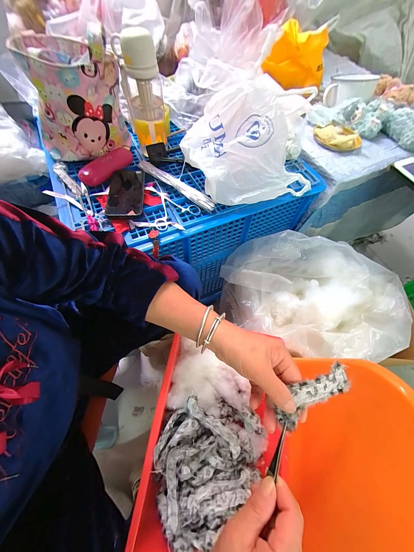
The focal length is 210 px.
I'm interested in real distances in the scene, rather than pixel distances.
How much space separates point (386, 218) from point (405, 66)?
78.1 cm

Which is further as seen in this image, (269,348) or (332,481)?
(332,481)

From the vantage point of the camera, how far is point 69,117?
439mm

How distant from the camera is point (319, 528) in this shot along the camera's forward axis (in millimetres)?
334

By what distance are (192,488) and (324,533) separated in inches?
8.57

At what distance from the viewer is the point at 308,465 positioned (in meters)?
0.39

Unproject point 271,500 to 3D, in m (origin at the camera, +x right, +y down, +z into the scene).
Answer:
(0.067, 0.233, 0.213)

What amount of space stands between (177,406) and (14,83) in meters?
0.83

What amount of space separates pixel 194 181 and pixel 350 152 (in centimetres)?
48.8

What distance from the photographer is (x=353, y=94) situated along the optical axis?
0.66 metres

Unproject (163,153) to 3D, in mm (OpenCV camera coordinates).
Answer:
(-120, -333, 560)

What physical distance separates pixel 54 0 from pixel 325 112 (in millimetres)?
834

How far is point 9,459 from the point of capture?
0.760 feet

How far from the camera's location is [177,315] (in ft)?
0.98

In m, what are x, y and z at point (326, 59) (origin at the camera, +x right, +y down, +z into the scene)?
(0.552, -1.003, 0.950)

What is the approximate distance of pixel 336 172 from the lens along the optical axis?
1.879 feet

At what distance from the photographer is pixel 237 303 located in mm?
586

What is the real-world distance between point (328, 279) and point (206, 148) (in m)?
0.47

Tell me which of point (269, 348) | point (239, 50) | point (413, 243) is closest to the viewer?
point (269, 348)

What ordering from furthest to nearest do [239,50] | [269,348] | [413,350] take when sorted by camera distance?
1. [413,350]
2. [239,50]
3. [269,348]

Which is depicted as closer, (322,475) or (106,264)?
(106,264)

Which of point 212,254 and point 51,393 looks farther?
point 212,254

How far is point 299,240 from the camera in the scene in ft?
1.69
